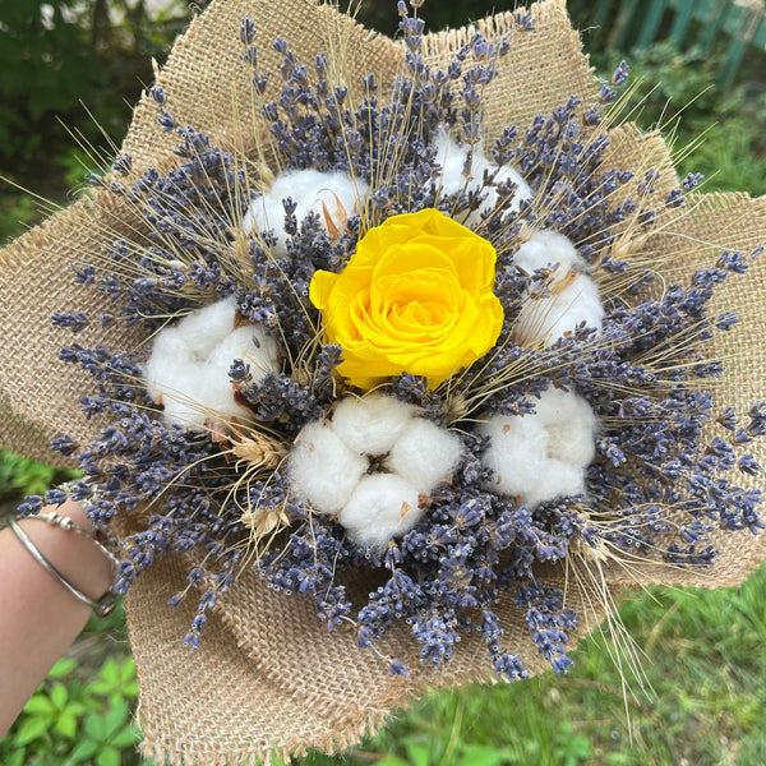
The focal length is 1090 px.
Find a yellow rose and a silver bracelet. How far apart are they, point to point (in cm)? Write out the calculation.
Yellow rose: pixel (411, 300), depth ≈ 39.8 cm
Silver bracelet: pixel (55, 573), depth ≈ 47.5 cm
Gap in the image plane ≈ 19.0 cm
Depth gap = 47.5 − 39.8 = 7.7 cm
Total distance = √(gap in the image plane² + depth gap²) = √(19.0² + 7.7²) = 20.5 cm
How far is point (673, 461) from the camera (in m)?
0.408
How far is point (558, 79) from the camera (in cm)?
49.0
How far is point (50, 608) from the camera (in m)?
0.476
